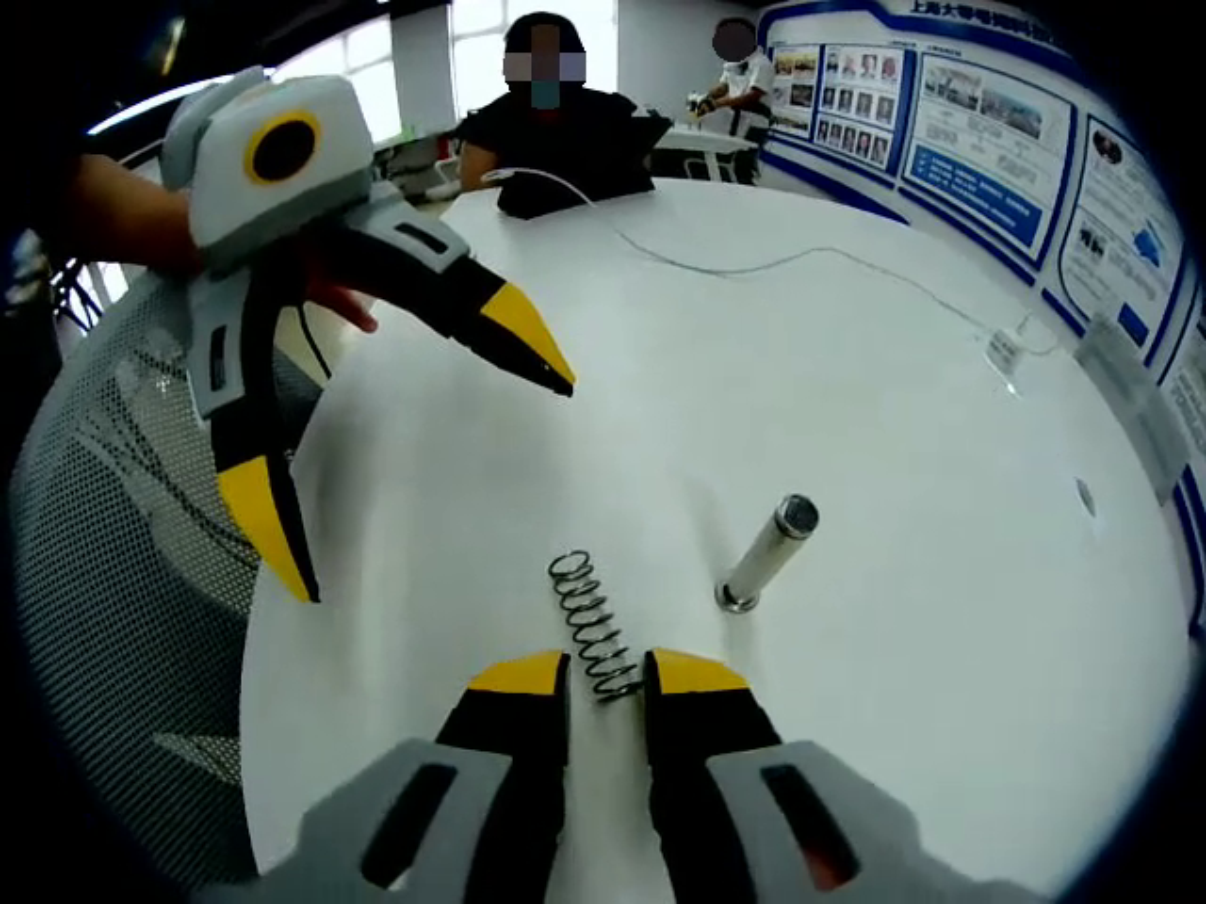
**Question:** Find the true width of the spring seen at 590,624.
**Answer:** The spring seen at 590,624: about 0.016 meters.

